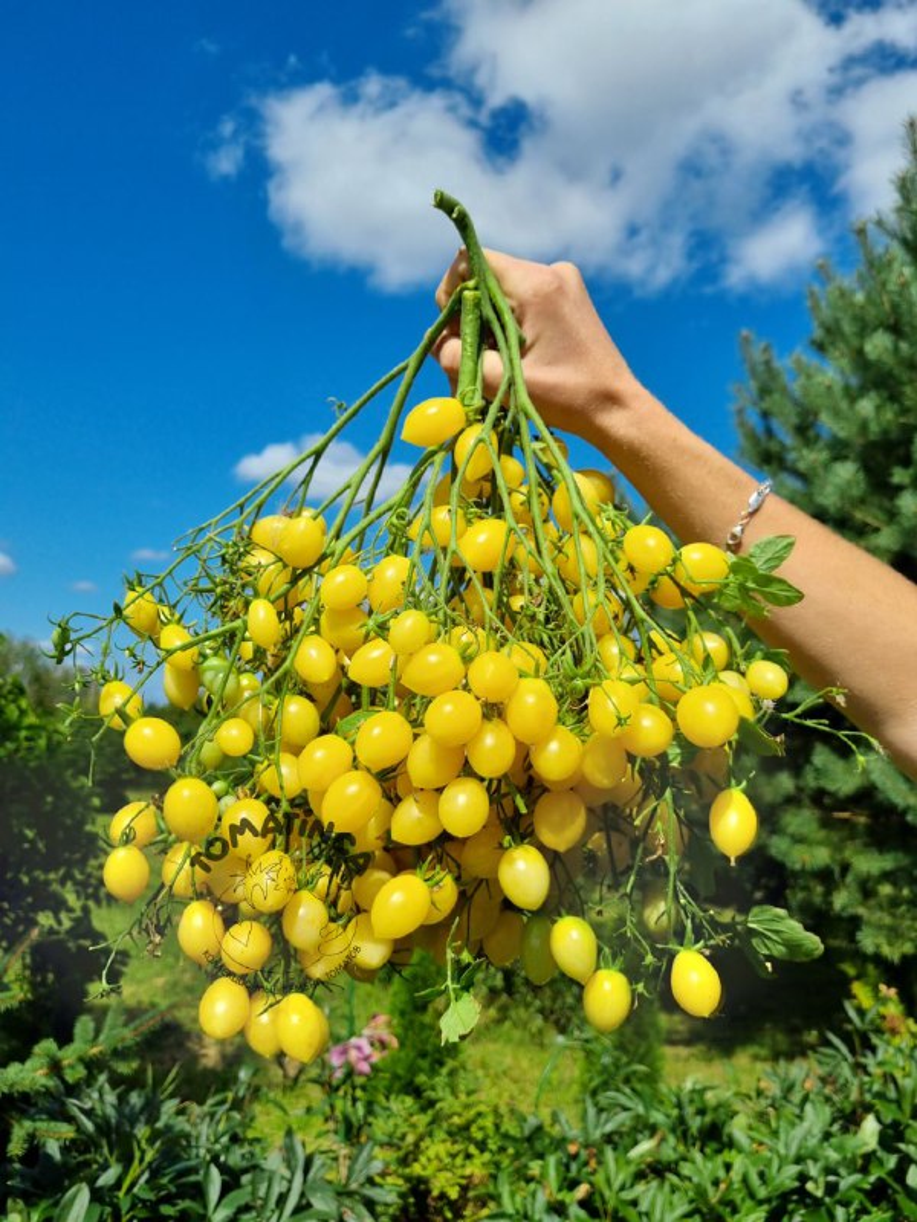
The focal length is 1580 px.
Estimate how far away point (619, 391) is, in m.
1.000
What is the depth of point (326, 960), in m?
0.738
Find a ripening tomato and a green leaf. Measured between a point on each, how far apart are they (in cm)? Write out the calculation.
Ripening tomato: pixel (537, 950), depth ≈ 75.1 cm
Green leaf: pixel (781, 935), depth ≈ 73.1 cm
Offset in the image plane ≈ 11.3 cm
Depth offset = 75.1 − 73.1 = 2.0 cm
Distance = √(offset in the image plane² + depth offset²) = √(11.3² + 2.0²) = 11.5 cm
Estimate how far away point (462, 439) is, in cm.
77.8
